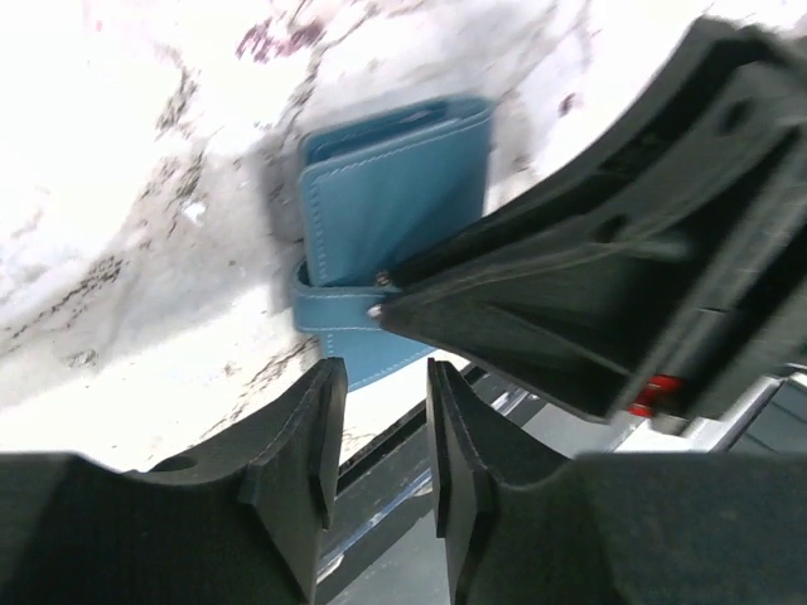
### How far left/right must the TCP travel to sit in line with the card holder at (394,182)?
0.1 in right

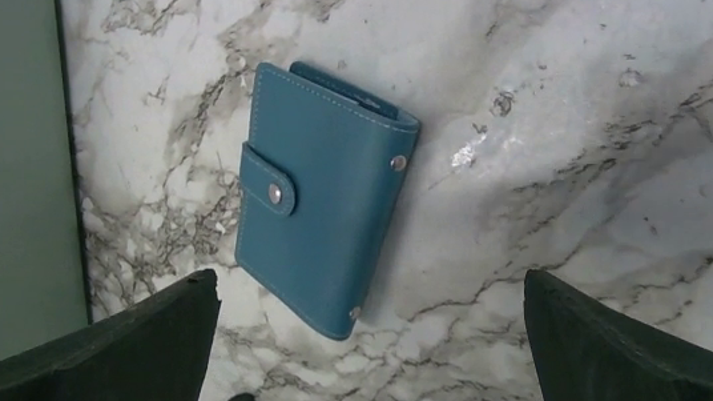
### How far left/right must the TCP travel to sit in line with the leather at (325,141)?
0.8 in left

